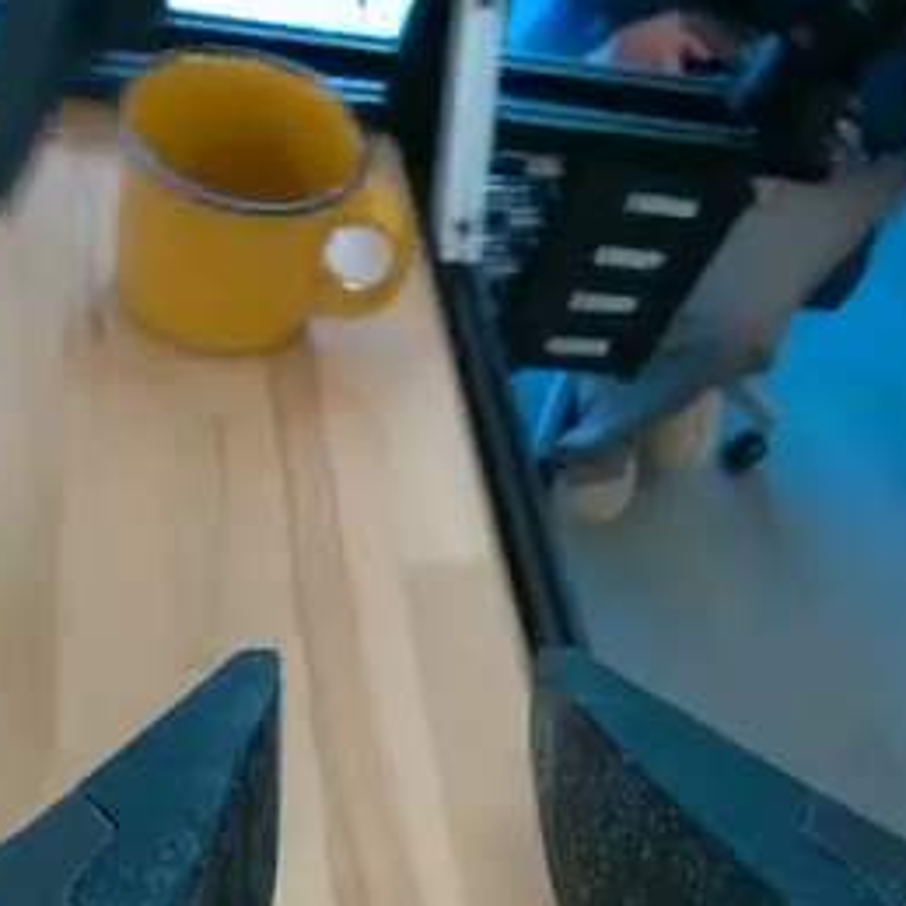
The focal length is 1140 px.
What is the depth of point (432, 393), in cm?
55.7
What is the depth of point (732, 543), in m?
1.712
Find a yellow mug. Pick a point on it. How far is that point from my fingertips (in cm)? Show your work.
Where the fingertips would meet: pixel (402, 692), depth ≈ 11.0 cm
Yellow mug: pixel (267, 236), depth ≈ 48.3 cm
Forward = object depth − fingertip depth = 48.3 − 11.0 = 37.3 cm
Right of the fingertips ≈ -2.3 cm
Down from the fingertips ≈ -12.9 cm
Total distance = √(forward² + right² + down²) = √(37.3² + (-2.3)² + (-12.9)²) = 39.5 cm
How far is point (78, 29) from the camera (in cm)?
24.2
